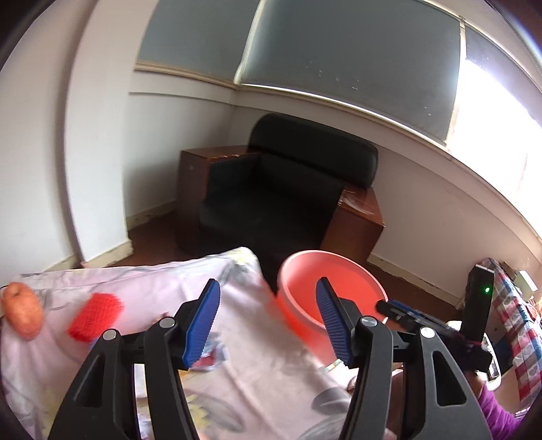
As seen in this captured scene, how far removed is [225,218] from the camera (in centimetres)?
85.2

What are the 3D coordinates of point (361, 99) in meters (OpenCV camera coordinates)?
(0.585, -0.830, 1.048)

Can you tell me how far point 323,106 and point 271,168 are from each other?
55.2cm

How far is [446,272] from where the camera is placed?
45.68 inches

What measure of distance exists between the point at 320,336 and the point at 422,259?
4.722ft

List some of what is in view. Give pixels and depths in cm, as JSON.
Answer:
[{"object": "floral cloth", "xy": [237, 366], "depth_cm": 23.0}]

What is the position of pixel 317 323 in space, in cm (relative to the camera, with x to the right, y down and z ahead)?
(6.9, 13.3, 27.2)

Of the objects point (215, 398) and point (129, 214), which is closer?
point (215, 398)

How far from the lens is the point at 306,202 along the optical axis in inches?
44.87

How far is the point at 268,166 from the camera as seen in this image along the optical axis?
1197mm

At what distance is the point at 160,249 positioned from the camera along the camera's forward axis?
3.411 feet

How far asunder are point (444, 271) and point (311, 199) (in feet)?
4.013

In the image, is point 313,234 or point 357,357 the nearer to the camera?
point 357,357

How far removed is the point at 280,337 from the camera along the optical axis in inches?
10.92

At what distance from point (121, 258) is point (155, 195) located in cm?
52.4

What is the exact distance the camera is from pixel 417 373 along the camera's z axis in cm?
4.7

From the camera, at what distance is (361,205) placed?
757mm

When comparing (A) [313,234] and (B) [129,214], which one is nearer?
(A) [313,234]
